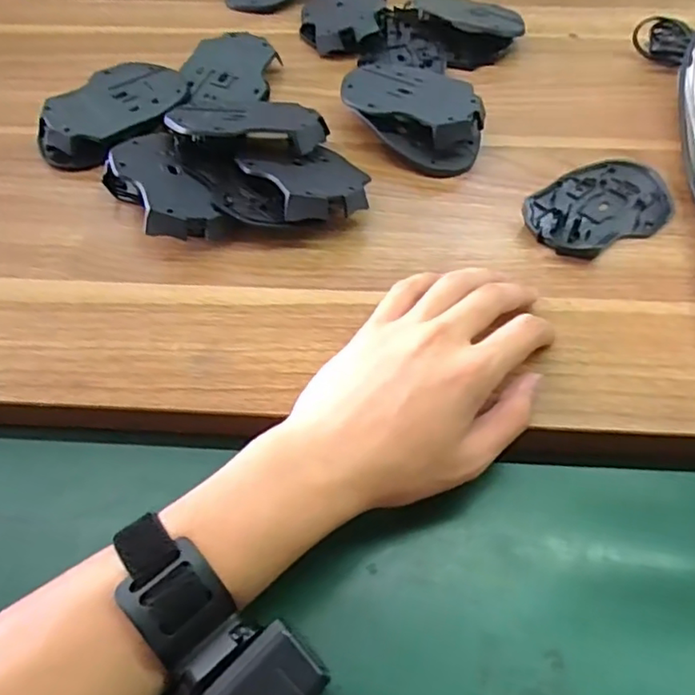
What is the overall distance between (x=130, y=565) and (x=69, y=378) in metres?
0.134

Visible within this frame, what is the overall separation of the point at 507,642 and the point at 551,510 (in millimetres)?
74

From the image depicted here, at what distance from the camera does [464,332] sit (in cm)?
30.7

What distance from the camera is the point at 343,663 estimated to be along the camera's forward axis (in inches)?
11.09

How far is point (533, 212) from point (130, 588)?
334mm

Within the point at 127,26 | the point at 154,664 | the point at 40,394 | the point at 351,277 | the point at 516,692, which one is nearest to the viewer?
the point at 154,664

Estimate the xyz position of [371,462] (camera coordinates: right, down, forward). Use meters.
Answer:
(0.011, 0.053, 0.287)

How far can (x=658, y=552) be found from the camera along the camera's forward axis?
0.311 meters

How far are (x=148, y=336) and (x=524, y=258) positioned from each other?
0.244 meters

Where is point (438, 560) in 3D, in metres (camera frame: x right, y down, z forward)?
(0.046, 0.108, 0.315)

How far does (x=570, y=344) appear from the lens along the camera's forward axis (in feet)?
1.181

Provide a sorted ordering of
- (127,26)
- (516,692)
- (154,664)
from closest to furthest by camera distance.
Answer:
1. (154,664)
2. (516,692)
3. (127,26)

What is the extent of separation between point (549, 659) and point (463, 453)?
101mm

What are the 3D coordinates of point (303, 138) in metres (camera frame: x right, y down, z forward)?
(-0.031, -0.148, 0.438)

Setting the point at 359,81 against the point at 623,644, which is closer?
the point at 623,644

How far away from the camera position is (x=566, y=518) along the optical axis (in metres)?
0.328

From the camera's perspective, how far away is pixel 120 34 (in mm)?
623

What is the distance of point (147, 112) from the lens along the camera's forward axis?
481mm

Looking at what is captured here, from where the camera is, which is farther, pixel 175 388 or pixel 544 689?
pixel 175 388

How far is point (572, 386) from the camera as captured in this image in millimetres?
341

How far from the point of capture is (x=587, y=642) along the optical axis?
0.951 ft

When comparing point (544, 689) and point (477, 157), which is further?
point (477, 157)

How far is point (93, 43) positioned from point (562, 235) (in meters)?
0.498
